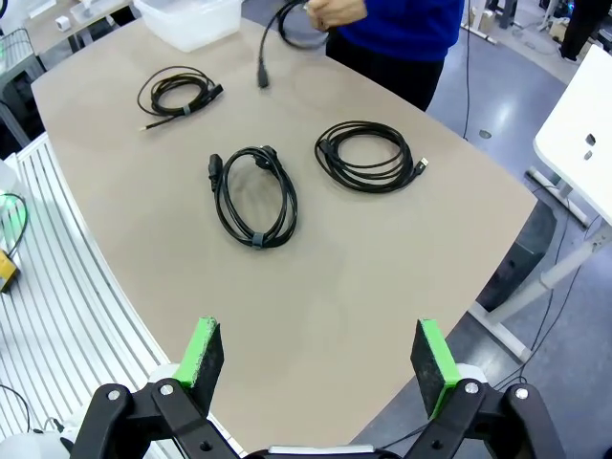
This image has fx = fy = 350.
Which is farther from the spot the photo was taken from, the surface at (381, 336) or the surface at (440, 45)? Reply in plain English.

Ranking the surface at (381, 336) and the surface at (440, 45) by depth, the farther comes out as the surface at (440, 45).

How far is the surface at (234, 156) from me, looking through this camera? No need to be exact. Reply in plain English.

Along the camera's viewing axis, the surface at (234, 156) is 50 centimetres out.

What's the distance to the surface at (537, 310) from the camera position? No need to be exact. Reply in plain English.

The depth of the surface at (537, 310) is 130 centimetres.

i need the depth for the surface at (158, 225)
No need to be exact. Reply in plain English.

The estimated depth of the surface at (158, 225) from the camera is 48 centimetres.

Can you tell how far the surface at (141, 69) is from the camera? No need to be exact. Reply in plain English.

The surface at (141, 69) has a depth from the camera of 69 centimetres.

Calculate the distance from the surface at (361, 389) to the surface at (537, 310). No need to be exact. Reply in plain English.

The surface at (361, 389) and the surface at (537, 310) sit about 136 centimetres from each other.

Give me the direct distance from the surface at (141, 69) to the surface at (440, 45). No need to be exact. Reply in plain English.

Straight-line distance, the surface at (141, 69) to the surface at (440, 45): 72 centimetres.

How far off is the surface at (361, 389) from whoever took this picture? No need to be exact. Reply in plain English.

Looking through the camera, the surface at (361, 389) is about 37 centimetres away.

